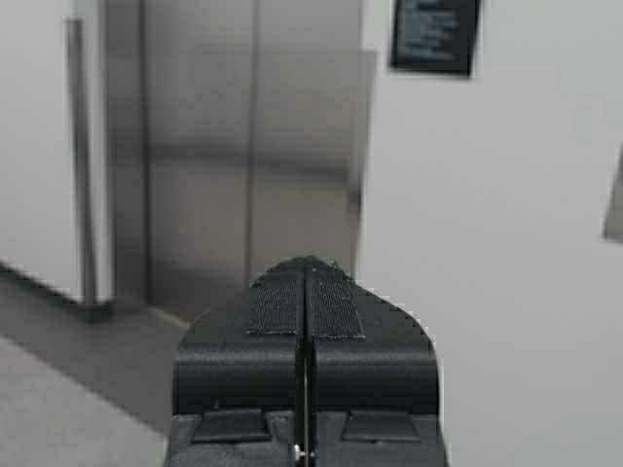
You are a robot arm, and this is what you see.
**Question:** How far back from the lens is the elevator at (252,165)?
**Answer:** 2.00 m.

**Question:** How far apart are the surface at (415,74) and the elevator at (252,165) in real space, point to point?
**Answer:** 0.75 m.

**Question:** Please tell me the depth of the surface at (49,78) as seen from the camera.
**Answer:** 2.12 m.

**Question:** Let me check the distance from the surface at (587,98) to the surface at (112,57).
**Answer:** 1.49 m.

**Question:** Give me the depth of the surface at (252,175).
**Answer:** 2.01 m.

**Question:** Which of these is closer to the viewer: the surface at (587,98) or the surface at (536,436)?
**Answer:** The surface at (587,98).

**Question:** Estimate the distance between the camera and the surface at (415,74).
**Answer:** 1.37 m.

